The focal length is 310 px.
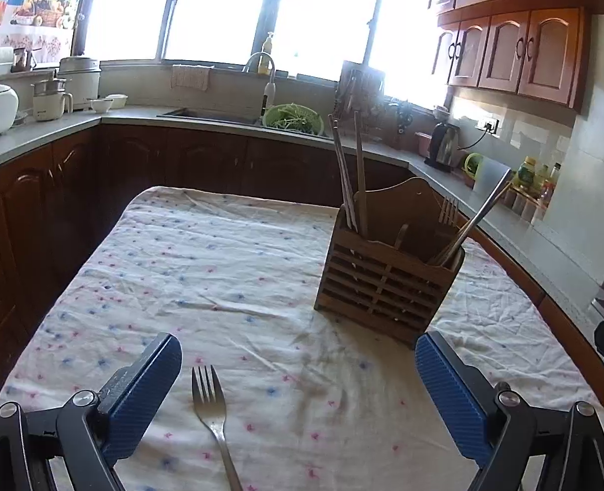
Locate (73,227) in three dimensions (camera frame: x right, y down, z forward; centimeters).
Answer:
(-98.6, -7.9, 107.6)

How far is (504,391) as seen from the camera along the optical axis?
6.8 cm

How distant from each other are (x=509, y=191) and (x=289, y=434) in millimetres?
1250

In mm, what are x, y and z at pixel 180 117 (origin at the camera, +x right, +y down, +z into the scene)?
(-530, -566, 1206)

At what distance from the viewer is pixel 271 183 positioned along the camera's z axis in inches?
52.51

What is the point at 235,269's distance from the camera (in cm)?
42.4

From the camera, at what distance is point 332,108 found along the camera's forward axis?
167.3cm

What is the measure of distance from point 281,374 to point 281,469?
0.102 meters

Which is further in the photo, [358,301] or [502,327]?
[502,327]

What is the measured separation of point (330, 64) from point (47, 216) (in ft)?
5.741

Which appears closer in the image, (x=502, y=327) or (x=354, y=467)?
(x=354, y=467)

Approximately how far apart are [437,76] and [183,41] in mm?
1615

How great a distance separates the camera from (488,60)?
1.058 metres

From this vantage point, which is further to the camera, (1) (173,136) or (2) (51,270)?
(1) (173,136)

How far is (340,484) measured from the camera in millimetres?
193

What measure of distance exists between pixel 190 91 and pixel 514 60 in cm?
168.2

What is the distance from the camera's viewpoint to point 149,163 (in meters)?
1.233

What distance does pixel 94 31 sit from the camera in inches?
54.88

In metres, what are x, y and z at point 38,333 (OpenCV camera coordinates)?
(-0.282, 0.094, 0.233)

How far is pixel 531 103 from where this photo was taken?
928 millimetres

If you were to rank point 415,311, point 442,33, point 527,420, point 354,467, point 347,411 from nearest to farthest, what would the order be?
point 527,420
point 354,467
point 347,411
point 415,311
point 442,33

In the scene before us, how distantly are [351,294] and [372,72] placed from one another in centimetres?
155.3

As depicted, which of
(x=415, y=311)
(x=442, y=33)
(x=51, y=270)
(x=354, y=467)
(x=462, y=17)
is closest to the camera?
(x=354, y=467)
